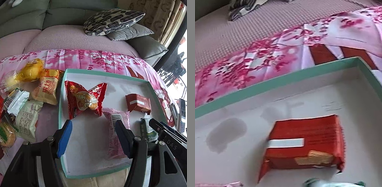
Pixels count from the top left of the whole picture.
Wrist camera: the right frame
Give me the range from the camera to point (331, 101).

I'd estimate 22.6 centimetres.

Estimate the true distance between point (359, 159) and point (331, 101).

I'd say 8.0 centimetres.

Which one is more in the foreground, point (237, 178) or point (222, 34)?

Point (237, 178) sits closer.

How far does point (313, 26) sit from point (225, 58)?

Straight line: 18.3 centimetres.

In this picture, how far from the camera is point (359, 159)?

It's roughly 16.3 centimetres from the lens.

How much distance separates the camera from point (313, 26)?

The depth is 39.3 centimetres.

